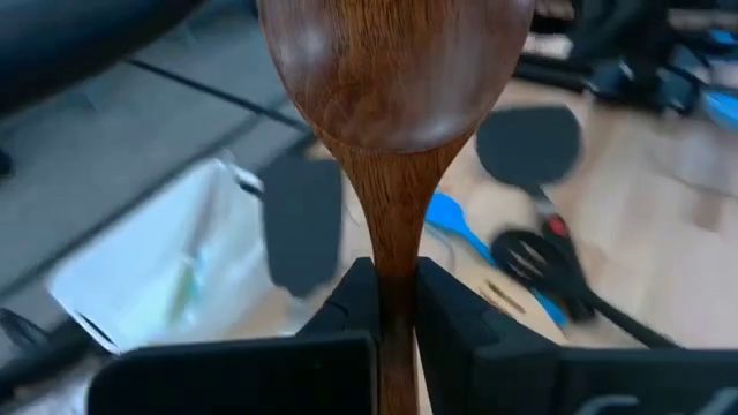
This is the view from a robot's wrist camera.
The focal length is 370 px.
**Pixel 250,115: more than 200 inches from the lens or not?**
no

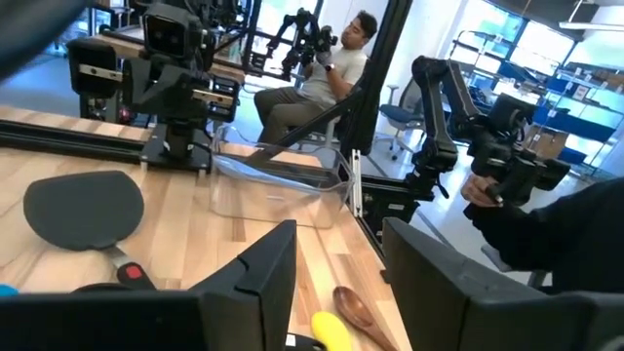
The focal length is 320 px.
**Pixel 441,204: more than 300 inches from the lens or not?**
no

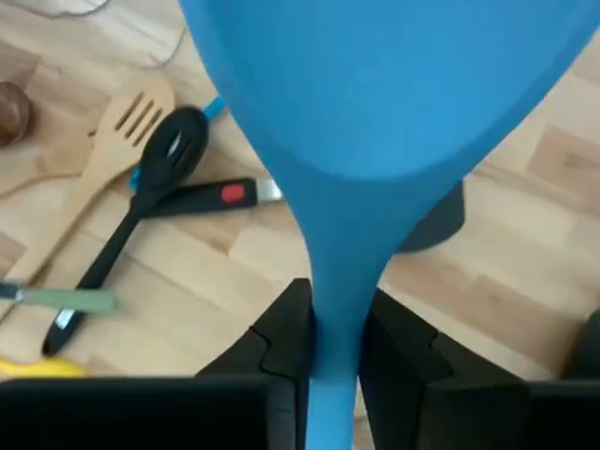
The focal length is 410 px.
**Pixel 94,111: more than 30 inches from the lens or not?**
no

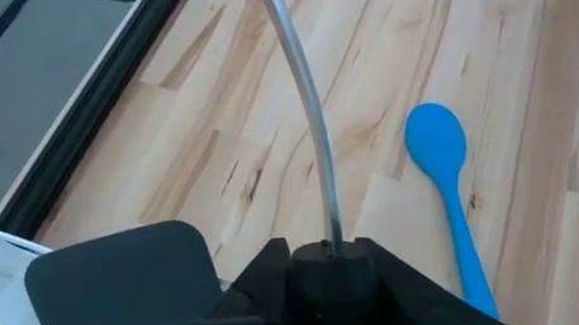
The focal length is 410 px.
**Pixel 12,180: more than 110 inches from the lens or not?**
no

